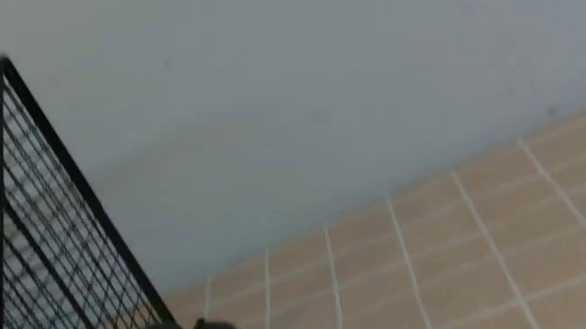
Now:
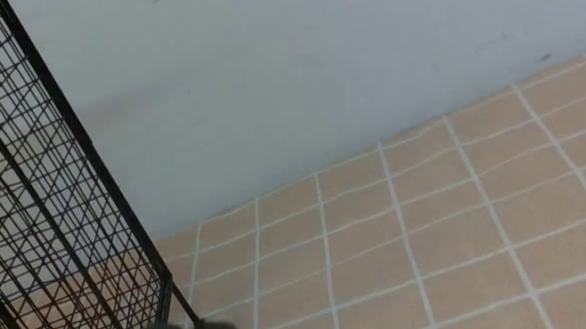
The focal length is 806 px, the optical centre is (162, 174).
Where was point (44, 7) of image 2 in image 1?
[55, 68]
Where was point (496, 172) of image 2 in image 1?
[505, 225]
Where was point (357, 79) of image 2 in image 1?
[363, 134]
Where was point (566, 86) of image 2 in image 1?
[571, 138]
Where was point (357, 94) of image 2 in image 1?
[364, 149]
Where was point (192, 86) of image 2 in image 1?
[201, 143]
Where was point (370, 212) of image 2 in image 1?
[380, 265]
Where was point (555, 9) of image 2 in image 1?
[556, 63]
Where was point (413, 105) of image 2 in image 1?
[420, 159]
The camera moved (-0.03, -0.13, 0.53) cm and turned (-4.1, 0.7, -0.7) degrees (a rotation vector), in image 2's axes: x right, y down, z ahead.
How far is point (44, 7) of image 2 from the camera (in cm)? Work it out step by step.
Same point in image 1: (55, 68)
Lens distortion: small
Corrected for the turn = (55, 68) rotated by (4.1, -0.7, 0.7) degrees = (45, 7)
Shift in x = 45 - 44 = 1 px, too small to triangulate
Estimated depth ≈ 55.7 cm
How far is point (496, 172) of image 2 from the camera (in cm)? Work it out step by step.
Same point in image 1: (505, 225)
Lens distortion: small
Corrected for the turn = (505, 225) rotated by (4.1, -0.7, 0.7) degrees = (492, 171)
Shift in x = 492 - 496 = -4 px, too small to triangulate
Estimated depth ≈ 48.5 cm
